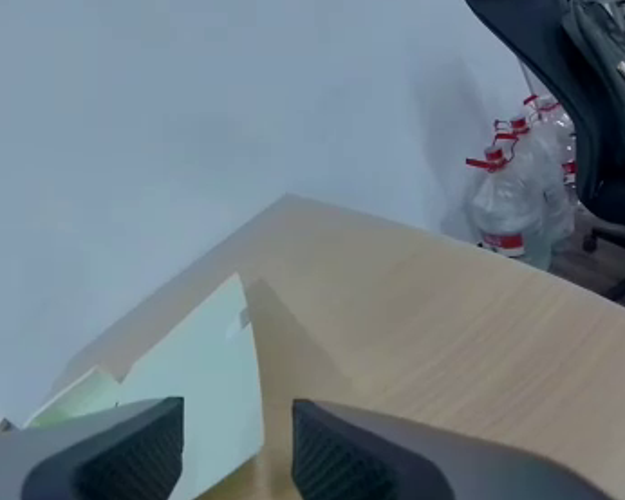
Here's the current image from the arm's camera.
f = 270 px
Is point (x=447, y=71) nearer to the camera than point (x=78, y=340), or the other way round?
=> Going with point (x=78, y=340).
Guess how far point (x=439, y=210) is from the lens. (in metres) A rough figure will do.
=> Somewhere near 1.11 m.
distance point (x=434, y=170) and point (x=9, y=313)
(in metres) A rough figure will do.
=> Around 1.75 m, point to point.
what is distance of point (x=11, y=130) to the camera
(in metres) A rough figure will do.
=> Its depth is about 0.49 m.
What's the depth of point (x=405, y=100) in this frame? (in metres) A rough figure will do.
=> Depth: 0.95 m.
